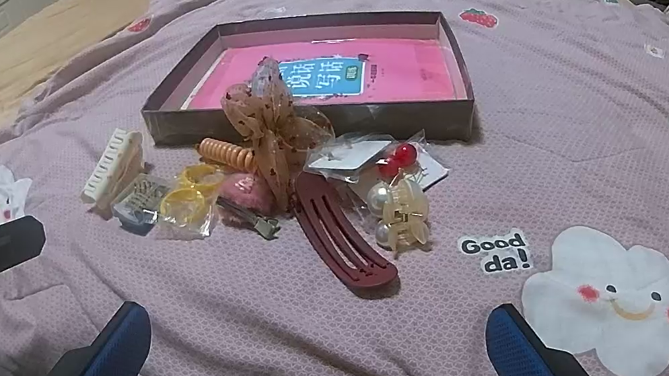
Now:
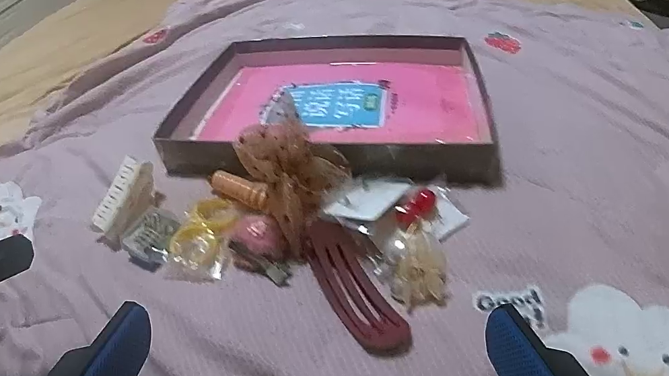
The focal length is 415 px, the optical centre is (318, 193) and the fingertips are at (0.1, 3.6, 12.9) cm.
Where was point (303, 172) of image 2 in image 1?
[288, 132]
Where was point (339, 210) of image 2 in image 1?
[323, 163]
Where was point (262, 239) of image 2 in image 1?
[250, 192]
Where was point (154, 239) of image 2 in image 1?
[144, 203]
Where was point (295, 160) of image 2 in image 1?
[279, 119]
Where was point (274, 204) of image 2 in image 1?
[261, 161]
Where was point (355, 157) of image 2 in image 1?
[337, 118]
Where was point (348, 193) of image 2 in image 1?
[331, 149]
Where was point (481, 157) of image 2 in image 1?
[459, 115]
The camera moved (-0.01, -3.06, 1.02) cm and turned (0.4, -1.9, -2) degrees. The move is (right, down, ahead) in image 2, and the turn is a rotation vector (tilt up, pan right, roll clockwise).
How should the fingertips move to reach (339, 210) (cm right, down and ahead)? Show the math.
In image 1: (323, 163)
Lens distortion: small
Without the rotation = (323, 163) rotated by (-0.4, 1.9, 2) degrees = (338, 166)
Parallax in y = 166 - 210 = -44 px
Pixels from centre = 166 - 193 = -27 px
Depth = (focal length * move down - pixels from centre * move ahead) / parallax = (415 * (-3.06) - (-27) * 1.02) / (-44) = (-1269.9 - (-27.54)) / (-44) = -1242.36 / (-44) = 28.2 cm
Right of the camera = (x - centre x) * depth / focal length = (339 - 318) * 28.2 / 415 = 1.4 cm
Down from the camera = (y - centre y) * depth / focal length = (210 - 193) * 28.2 / 415 = 1.2 cm
From the fingertips = (right, down, depth) - fingertips = (1.4, 1.2, 28.2) - (0.1, 3.6, 12.9) = (1.3, -2.4, 15.3) cm
Would the fingertips close on that exact spot? no
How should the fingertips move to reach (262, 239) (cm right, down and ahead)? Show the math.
In image 1: (250, 192)
Lens distortion: small
Without the rotation = (250, 192) rotated by (-0.4, 1.9, 2) degrees = (264, 193)
Parallax in y = 193 - 239 = -46 px
Pixels from centre = 193 - 193 = 0 px
Depth = (focal length * move down - pixels from centre * move ahead) / parallax = (415 * (-3.06) - 0 * 1.02) / (-46) = (-1269.9 - 0) / (-46) = -1269.9 / (-46) = 27.6 cm
Right of the camera = (x - centre x) * depth / focal length = (262 - 318) * 27.6 / 415 = -3.7 cm
Down from the camera = (y - centre y) * depth / focal length = (239 - 193) * 27.6 / 415 = 3.1 cm
From the fingertips = (right, down, depth) - fingertips = (-3.7, 3.1, 27.6) - (0.1, 3.6, 12.9) = (-3.8, -0.5, 14.7) cm
Would the fingertips close on that exact spot? no
